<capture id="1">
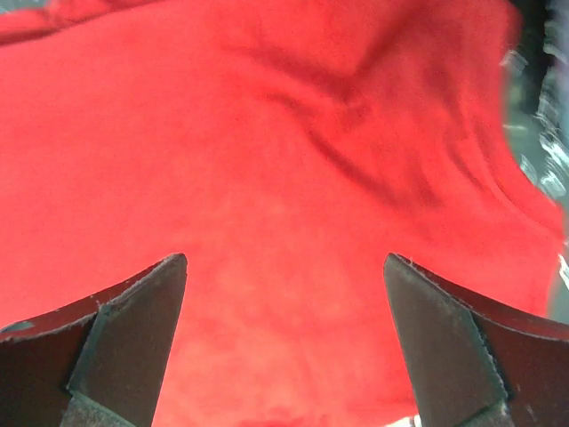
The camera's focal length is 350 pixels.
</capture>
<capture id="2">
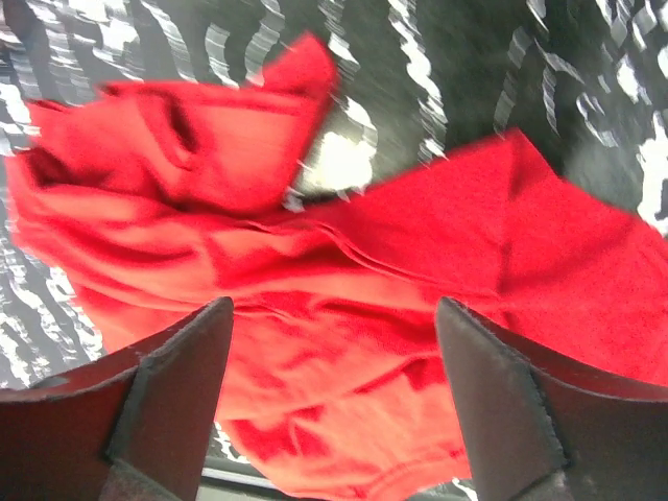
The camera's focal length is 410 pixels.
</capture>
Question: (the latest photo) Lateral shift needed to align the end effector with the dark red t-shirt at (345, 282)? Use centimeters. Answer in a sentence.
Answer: It's 0.6cm to the right.

